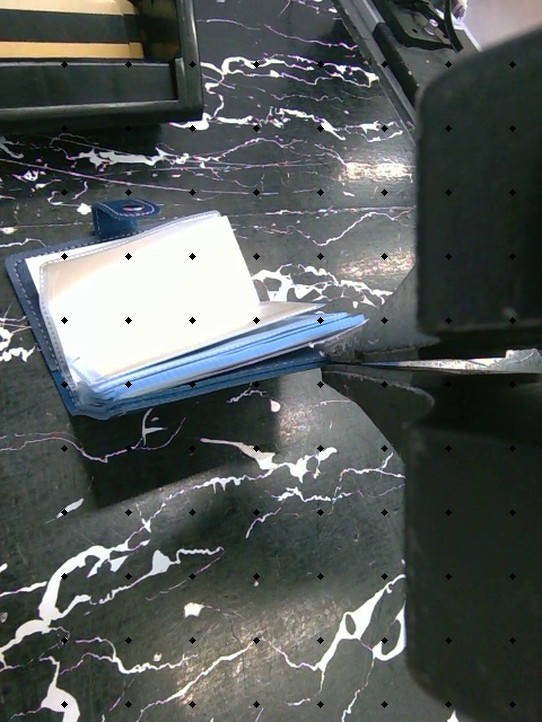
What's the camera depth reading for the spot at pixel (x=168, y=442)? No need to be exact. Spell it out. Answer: Seven inches.
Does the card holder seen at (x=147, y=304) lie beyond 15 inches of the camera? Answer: No.
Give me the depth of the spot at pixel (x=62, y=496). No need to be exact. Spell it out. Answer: Six inches.
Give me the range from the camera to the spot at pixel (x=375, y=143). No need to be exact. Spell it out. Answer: Thirteen inches.
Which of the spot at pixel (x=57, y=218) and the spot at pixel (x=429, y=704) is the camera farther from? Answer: The spot at pixel (x=57, y=218).
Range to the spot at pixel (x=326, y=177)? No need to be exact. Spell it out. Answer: Eleven inches.
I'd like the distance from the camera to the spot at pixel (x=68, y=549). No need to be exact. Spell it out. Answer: Six inches.
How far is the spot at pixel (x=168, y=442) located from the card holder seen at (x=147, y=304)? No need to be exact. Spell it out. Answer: Two inches.
